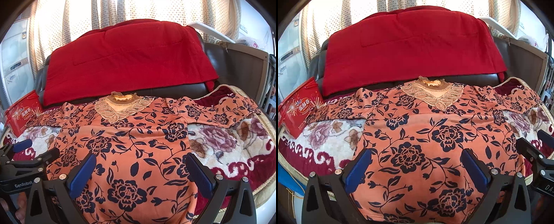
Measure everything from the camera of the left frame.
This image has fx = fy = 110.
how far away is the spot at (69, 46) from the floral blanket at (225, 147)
110.8 cm
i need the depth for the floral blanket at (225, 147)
22.6 cm
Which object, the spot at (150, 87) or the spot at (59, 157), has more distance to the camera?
the spot at (150, 87)
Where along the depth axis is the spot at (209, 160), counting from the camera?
20.4 cm
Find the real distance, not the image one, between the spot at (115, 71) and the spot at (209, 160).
59.4 cm
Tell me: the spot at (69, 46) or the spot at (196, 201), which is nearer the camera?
the spot at (196, 201)
